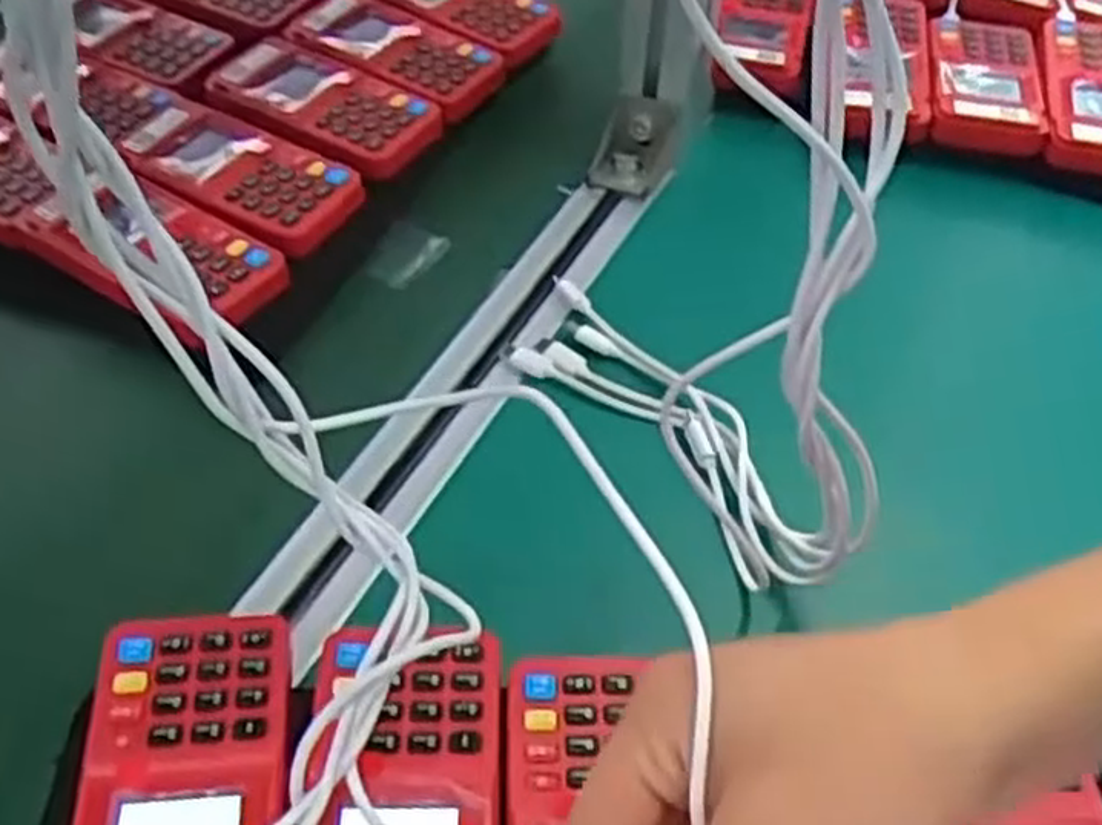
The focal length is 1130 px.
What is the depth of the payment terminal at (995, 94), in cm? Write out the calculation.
Edge pixels: (988, 23), (989, 155)
Actual span ≈ 7.6 cm
Span in the image = sqrt((989 - 988)^2 + (155 - 23)^2) = 132 px
Depth = focal length * actual span / span in the image = 1130 * 7.6 / 132 = 65.1 cm
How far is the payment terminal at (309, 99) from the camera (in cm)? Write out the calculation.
Edge pixels: (226, 62), (423, 152)
Actual span ≈ 11.4 cm
Span in the image = sqrt((423 - 226)^2 + (152 - 62)^2) = 217 px
Depth = focal length * actual span / span in the image = 1130 * 11.4 / 217 = 59.4 cm
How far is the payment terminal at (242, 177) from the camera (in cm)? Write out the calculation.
Edge pixels: (134, 123), (332, 233)
Actual span ≈ 11.1 cm
Span in the image = sqrt((332 - 134)^2 + (233 - 123)^2) = 227 px
Depth = focal length * actual span / span in the image = 1130 * 11.1 / 227 = 55.3 cm
